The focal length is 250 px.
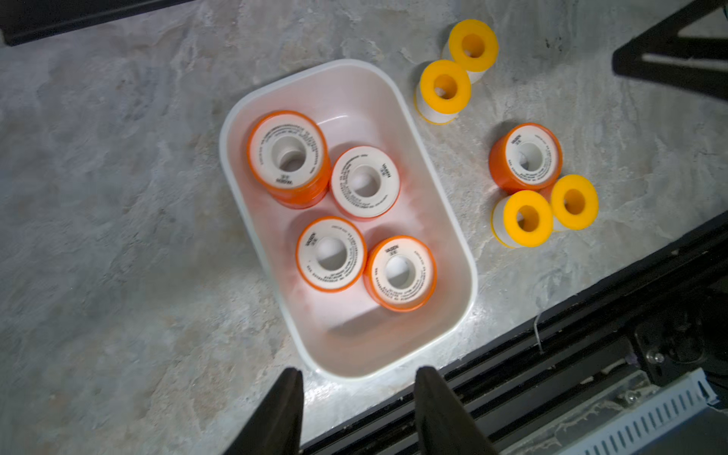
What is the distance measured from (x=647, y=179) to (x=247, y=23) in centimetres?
50.4

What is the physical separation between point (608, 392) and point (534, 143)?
273mm

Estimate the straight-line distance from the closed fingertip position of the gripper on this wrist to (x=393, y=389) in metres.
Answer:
0.206

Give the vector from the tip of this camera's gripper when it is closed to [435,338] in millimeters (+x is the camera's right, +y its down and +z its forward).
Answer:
(63, 34, 119)

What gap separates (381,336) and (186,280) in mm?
204

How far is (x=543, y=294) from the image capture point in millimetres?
291

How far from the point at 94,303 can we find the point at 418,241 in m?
0.323

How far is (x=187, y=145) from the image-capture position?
0.883 feet

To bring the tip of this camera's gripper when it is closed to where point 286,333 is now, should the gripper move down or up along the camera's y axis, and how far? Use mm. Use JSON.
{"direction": "down", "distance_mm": 49}

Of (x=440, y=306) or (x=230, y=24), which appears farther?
(x=230, y=24)

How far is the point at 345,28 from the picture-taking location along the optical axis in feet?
0.986

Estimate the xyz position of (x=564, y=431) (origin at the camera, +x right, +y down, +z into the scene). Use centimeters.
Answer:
(22.2, 20.4, 27.5)

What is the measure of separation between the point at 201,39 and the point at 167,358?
0.317 metres

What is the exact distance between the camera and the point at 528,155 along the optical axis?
295mm

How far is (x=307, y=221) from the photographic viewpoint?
0.893ft

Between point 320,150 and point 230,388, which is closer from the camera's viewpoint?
point 320,150

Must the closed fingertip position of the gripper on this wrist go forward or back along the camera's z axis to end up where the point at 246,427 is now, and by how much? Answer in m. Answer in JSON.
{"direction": "back", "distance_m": 0.029}

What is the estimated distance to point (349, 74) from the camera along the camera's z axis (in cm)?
23.4

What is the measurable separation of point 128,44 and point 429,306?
40.9cm

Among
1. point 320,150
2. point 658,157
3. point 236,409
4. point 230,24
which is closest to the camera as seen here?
point 320,150

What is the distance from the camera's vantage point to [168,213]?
0.261 m

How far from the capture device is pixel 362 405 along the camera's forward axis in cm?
26.4

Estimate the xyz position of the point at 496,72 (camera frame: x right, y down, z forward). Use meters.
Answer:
(0.166, -0.179, 0.308)

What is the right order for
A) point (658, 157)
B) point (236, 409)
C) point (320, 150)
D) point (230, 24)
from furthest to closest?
point (658, 157) → point (230, 24) → point (236, 409) → point (320, 150)

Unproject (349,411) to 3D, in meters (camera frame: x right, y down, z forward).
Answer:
(-0.011, 0.174, 0.262)

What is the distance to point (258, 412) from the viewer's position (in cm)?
7.1
